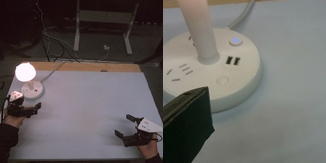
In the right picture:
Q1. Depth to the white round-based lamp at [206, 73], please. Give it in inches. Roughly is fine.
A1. Approximately 8 inches

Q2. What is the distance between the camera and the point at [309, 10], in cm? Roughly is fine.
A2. Approximately 33 centimetres

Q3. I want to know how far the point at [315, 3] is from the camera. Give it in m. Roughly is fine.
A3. Approximately 0.34 metres

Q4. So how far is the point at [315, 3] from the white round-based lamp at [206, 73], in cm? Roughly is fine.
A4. Approximately 28 centimetres

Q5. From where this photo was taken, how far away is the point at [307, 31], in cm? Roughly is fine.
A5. Approximately 29 centimetres

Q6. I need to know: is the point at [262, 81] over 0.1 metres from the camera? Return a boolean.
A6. True

